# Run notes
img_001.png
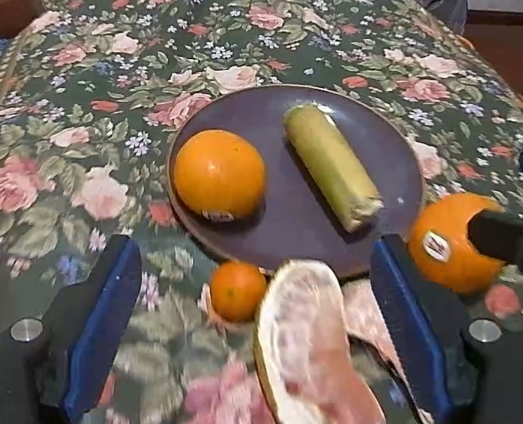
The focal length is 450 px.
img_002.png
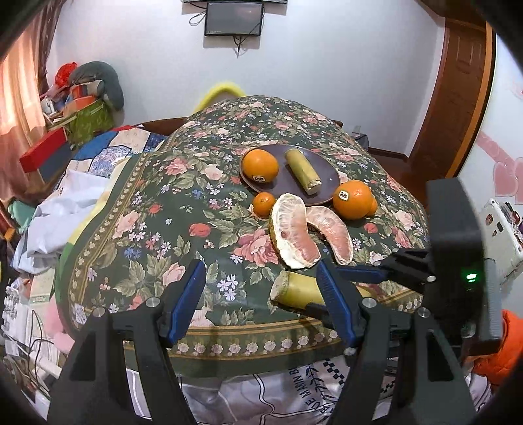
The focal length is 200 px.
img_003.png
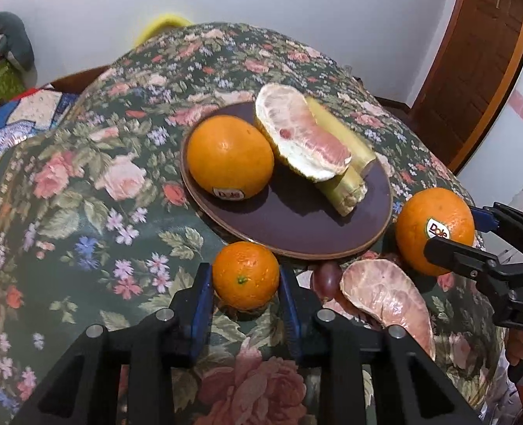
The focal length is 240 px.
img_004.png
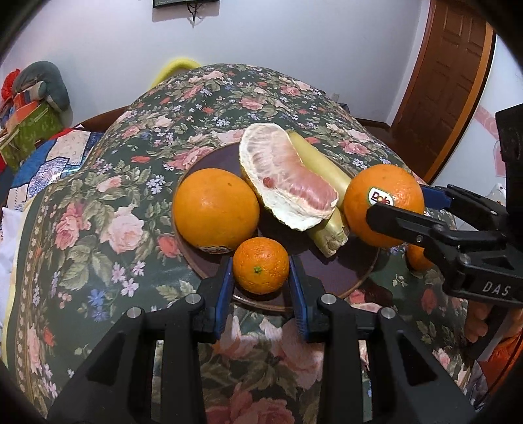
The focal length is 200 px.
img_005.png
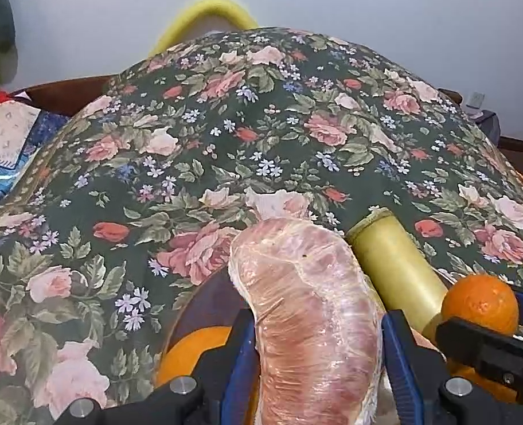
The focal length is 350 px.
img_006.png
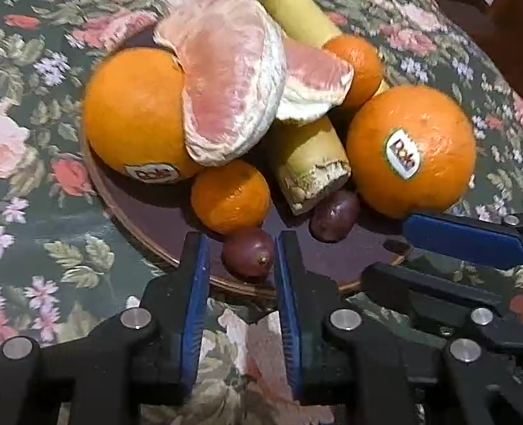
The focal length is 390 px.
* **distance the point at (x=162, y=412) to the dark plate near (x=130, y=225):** 73 mm
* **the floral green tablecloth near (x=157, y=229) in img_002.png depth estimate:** 244 mm
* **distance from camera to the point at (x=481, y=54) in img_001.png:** 1681 mm
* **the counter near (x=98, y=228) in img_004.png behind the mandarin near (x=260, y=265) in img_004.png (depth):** 31 mm
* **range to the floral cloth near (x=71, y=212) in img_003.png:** 131 mm
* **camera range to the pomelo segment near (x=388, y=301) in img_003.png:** 127 mm
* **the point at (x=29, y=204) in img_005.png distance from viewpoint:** 329 mm
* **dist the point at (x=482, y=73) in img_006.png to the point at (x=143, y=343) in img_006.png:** 382 mm
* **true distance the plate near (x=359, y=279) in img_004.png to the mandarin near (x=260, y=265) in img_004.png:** 87 mm
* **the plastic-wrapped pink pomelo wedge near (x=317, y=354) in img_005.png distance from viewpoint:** 97 mm
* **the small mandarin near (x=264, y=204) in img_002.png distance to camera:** 284 mm
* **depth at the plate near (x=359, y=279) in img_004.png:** 136 mm
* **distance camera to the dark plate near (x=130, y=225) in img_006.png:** 149 mm
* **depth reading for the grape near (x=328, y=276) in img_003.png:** 142 mm
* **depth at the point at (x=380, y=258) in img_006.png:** 179 mm
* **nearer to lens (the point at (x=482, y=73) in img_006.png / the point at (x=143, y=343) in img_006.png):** the point at (x=143, y=343) in img_006.png
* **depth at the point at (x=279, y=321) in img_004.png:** 124 mm
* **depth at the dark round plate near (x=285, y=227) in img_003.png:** 174 mm
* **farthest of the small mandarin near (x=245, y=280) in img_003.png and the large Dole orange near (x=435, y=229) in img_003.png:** the large Dole orange
